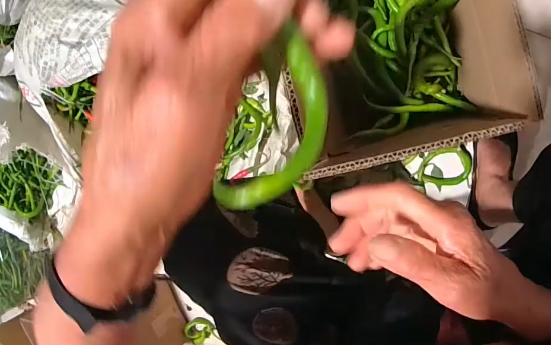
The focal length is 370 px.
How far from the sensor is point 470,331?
1.003ft

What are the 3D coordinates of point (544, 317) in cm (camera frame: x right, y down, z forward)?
(18.7, 11.6, 19.9)

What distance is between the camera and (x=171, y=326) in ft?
2.909

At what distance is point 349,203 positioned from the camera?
237 millimetres

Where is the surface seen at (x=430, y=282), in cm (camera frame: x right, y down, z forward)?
(8.7, 6.7, 19.4)

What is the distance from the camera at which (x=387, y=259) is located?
0.653ft

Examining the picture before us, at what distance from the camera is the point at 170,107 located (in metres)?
0.113

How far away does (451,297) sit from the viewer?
190mm

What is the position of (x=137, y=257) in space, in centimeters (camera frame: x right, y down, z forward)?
(-6.6, 4.0, 16.1)

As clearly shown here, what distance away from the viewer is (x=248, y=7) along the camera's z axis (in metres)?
0.120

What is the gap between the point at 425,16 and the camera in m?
0.388

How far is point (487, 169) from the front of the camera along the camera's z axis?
540 millimetres
